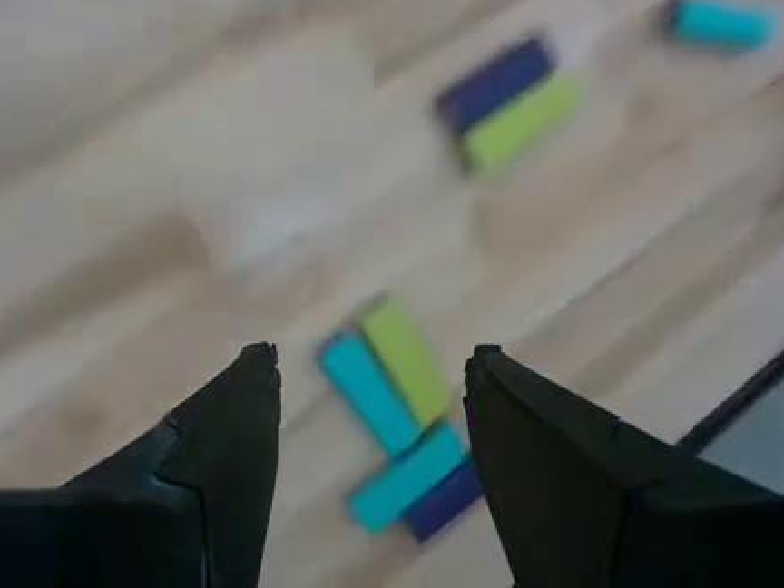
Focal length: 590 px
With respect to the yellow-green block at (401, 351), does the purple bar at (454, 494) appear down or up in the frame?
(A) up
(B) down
B
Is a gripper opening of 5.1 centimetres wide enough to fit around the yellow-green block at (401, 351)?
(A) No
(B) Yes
B
